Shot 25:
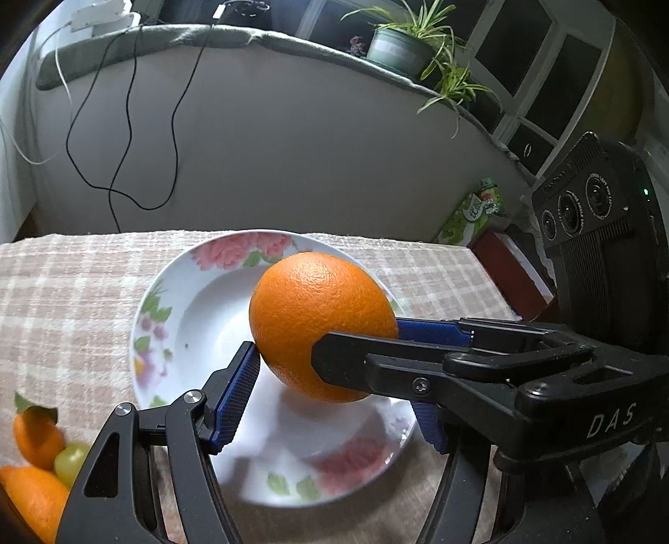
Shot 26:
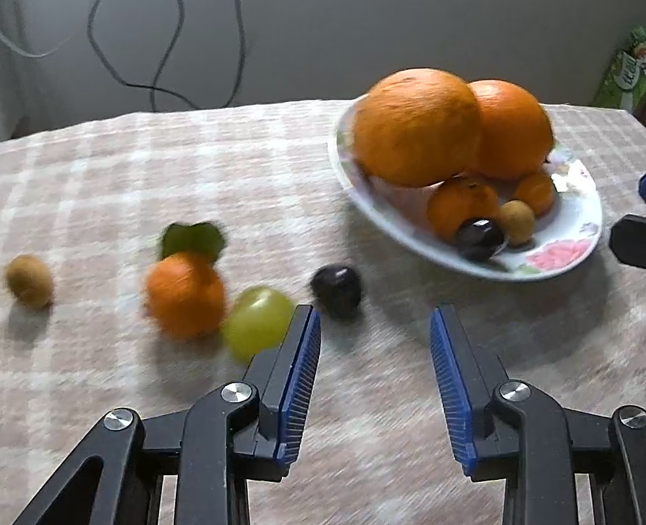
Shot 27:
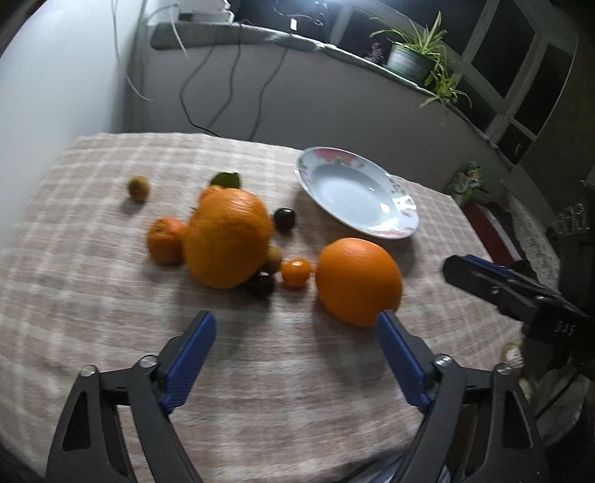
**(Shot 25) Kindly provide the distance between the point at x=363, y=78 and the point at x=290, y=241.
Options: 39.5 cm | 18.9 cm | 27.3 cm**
39.5 cm

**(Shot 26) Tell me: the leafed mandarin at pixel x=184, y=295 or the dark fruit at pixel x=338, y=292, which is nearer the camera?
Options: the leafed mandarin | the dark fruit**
the leafed mandarin

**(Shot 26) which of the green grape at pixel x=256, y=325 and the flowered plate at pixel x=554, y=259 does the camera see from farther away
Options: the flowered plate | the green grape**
the flowered plate

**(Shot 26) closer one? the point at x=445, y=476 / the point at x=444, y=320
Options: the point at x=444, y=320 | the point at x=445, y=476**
the point at x=444, y=320

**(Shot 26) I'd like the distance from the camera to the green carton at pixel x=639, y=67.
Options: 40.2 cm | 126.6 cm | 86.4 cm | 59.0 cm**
59.0 cm

